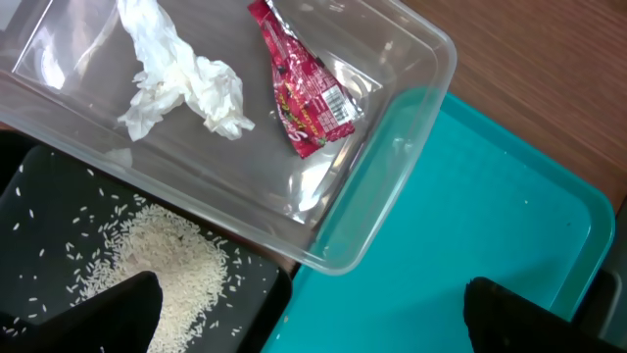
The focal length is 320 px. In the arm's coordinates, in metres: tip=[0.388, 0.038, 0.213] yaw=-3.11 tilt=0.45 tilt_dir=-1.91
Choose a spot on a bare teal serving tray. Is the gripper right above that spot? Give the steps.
Bare teal serving tray: pixel (470, 235)
Spot straight below the gripper: (274, 203)
Gap right in the image ≈ 0.214 m
Gap up in the image ≈ -0.038 m
Image right, in the arm's axes = (cos(yaw), sin(yaw)) = (cos(-3.11), sin(-3.11)) = (-1.000, -0.032)
Image up, in the arm's axes = (-sin(yaw), cos(yaw)) = (0.032, -1.000)
Move = gap right × image right + gap up × image up = 0.214 × (-1.000, -0.032) + (-0.038) × (0.032, -1.000) = (-0.215, 0.031) m
Goal = tip + move = (0.388, 0.038) + (-0.215, 0.031) = (0.173, 0.069) m
Distance to move = √((-0.215)² + 0.031²) = 0.217 m
Lined up (within 0.02 m)? 0.217 ≥ 0.02, so no
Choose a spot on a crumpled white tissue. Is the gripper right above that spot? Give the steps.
Crumpled white tissue: pixel (186, 83)
Spot straight below the gripper: (274, 203)
Gap right in the image ≈ -0.071 m
Gap up in the image ≈ 0.100 m
Image right, in the arm's axes = (cos(yaw), sin(yaw)) = (cos(-3.11), sin(-3.11)) = (-1.000, -0.032)
Image up, in the arm's axes = (-sin(yaw), cos(yaw)) = (0.032, -1.000)
Move = gap right × image right + gap up × image up = -0.071 × (-1.000, -0.032) + 0.100 × (0.032, -1.000) = (0.074, -0.098) m
Goal = tip + move = (0.388, 0.038) + (0.074, -0.098) = (0.462, -0.060) m
Distance to move = √(0.074² + (-0.098)²) = 0.123 m
Lined up (within 0.02 m)? 0.123 ≥ 0.02, so no
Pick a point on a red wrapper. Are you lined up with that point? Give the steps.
Red wrapper: pixel (305, 93)
Spot straight below the gripper: (274, 203)
Gap right in the image ≈ 0.024 m
Gap up in the image ≈ 0.100 m
Image right, in the arm's axes = (cos(yaw), sin(yaw)) = (cos(-3.11), sin(-3.11)) = (-1.000, -0.032)
Image up, in the arm's axes = (-sin(yaw), cos(yaw)) = (0.032, -1.000)
Move = gap right × image right + gap up × image up = 0.024 × (-1.000, -0.032) + 0.100 × (0.032, -1.000) = (-0.021, -0.101) m
Goal = tip + move = (0.388, 0.038) + (-0.021, -0.101) = (0.367, -0.063) m
Distance to move = √((-0.021)² + (-0.101)²) = 0.103 m
Lined up (within 0.02 m)? 0.103 ≥ 0.02, so no
